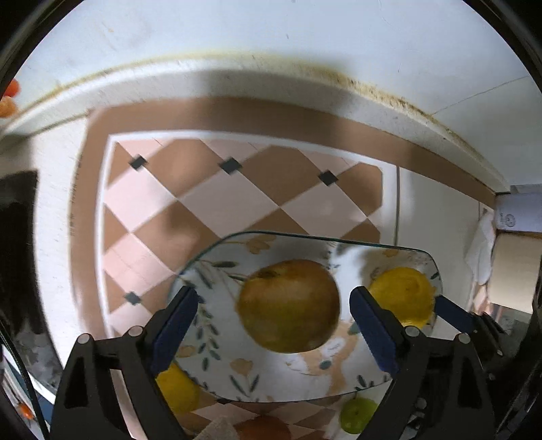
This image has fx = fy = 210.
For this image, determine the depth of the spot at pixel column 226, row 388.
=> About 0.143 m from the camera.
The spot at pixel column 169, row 74 or the spot at pixel column 285, row 117, farther from camera?
=> That would be the spot at pixel column 285, row 117.
distance camera the spot at pixel column 193, row 165
=> 0.154 m, roughly.
Roughly how far is the spot at pixel column 193, row 165 from the spot at pixel column 226, row 388 in the actual scene?
=> About 0.194 m, straight-line.
depth of the spot at pixel column 199, row 293
=> 0.143 m.
Give the depth of the spot at pixel column 410, row 300 relative to the camera.
=> Around 0.123 m.
